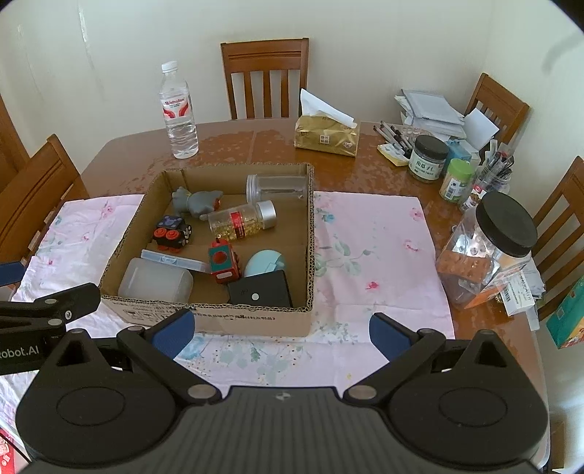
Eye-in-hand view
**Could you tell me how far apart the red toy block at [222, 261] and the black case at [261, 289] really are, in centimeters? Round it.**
roughly 6 cm

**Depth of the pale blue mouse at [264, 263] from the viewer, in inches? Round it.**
I'd say 13 in.

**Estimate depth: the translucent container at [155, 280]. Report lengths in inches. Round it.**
12 in or so.

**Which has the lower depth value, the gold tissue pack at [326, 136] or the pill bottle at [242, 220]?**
Pretty sure it's the pill bottle.

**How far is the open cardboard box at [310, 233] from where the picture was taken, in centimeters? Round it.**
The camera is 31 cm from the open cardboard box at [310, 233].

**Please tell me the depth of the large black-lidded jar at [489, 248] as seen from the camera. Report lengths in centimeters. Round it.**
25 cm from the camera.

